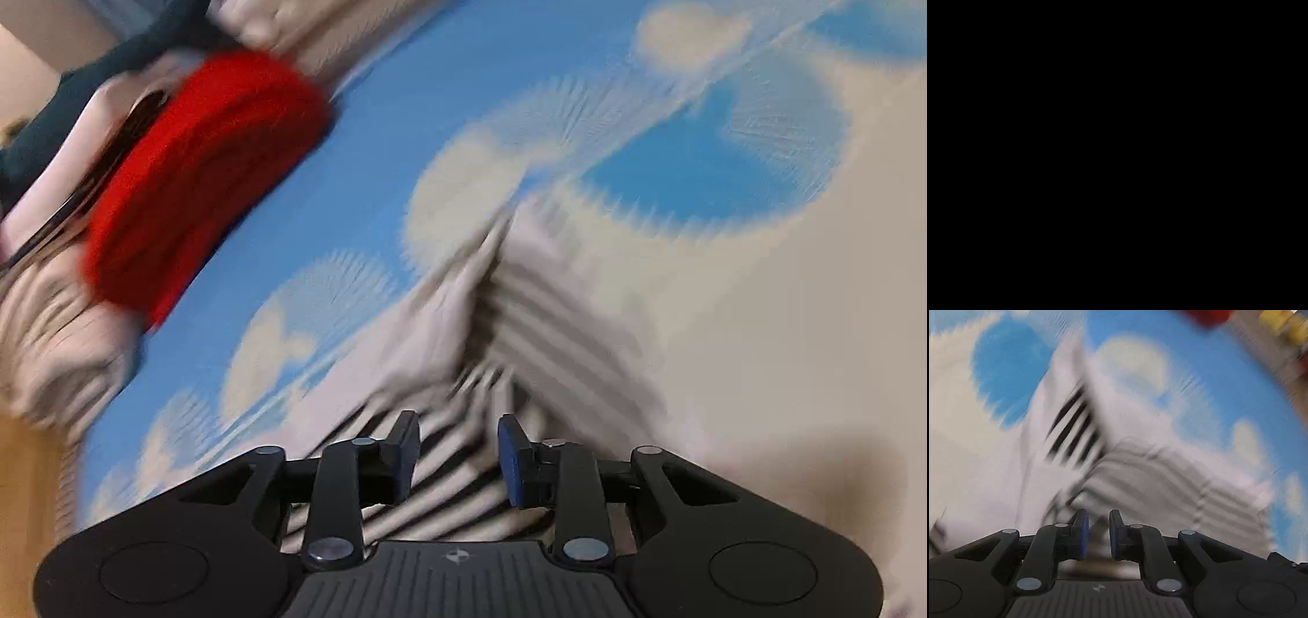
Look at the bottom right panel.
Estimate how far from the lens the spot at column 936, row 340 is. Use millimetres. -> About 191 mm.
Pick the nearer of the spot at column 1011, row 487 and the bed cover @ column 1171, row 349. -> The spot at column 1011, row 487.
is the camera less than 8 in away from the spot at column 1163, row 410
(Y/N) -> N.
